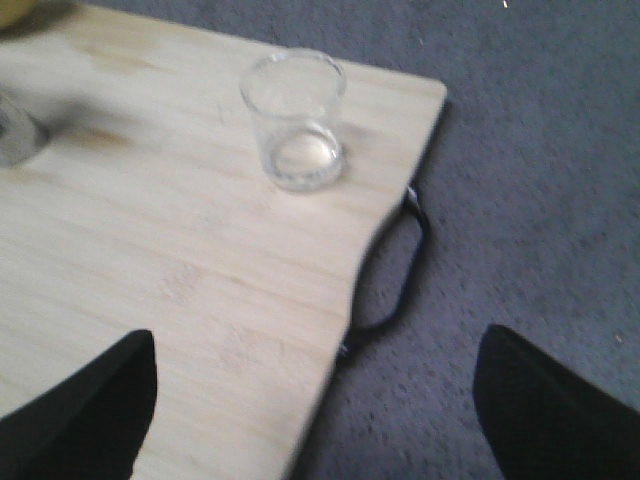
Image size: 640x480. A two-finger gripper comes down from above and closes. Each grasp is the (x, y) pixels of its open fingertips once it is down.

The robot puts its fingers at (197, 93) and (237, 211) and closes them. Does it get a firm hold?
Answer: No

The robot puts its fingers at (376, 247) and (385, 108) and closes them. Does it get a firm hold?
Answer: No

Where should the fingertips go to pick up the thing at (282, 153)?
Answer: [[229, 134], [362, 105]]

